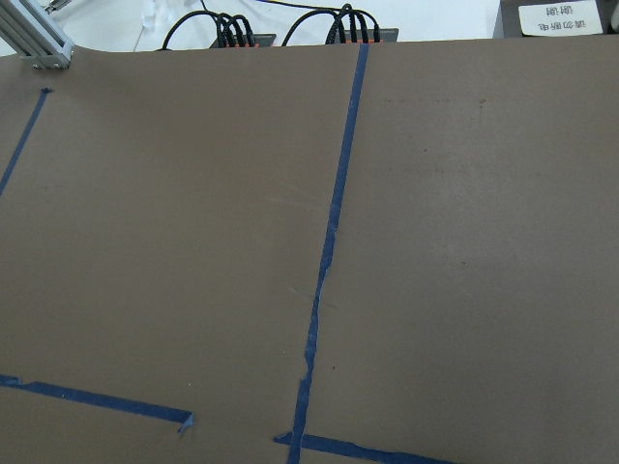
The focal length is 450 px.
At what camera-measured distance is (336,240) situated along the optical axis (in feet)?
1.340

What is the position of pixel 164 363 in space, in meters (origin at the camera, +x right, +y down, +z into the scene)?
(-0.129, 0.118, 0.396)

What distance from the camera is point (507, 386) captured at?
0.334 metres

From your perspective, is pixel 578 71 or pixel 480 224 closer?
pixel 480 224

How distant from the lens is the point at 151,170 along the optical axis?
0.484 meters

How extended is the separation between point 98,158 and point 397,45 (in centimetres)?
35.5

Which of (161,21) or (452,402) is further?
(161,21)

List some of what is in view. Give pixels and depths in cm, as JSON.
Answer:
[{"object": "white label", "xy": [568, 17], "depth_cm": 48.4}]

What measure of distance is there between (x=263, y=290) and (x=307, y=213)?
8.4cm

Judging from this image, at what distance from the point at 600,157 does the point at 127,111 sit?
49.3 cm

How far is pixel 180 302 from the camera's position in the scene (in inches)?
16.40

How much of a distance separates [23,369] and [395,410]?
0.347m

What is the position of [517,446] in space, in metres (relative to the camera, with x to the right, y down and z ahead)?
(0.147, 0.154, 0.317)

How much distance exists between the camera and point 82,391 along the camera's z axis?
0.402 m

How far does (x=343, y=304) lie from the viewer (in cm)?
38.3

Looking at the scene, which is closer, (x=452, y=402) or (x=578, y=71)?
(x=452, y=402)

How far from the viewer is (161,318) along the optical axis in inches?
16.29

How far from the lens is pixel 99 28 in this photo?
74.9 cm
